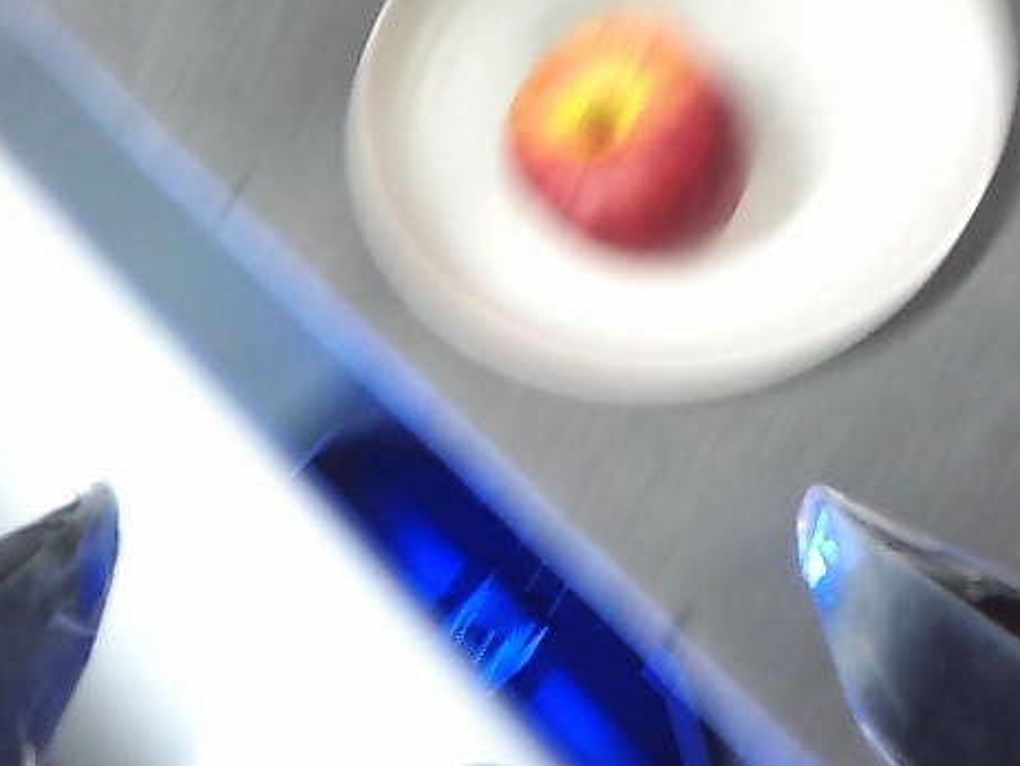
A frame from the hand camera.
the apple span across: 5.4 cm.
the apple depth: 26.8 cm.
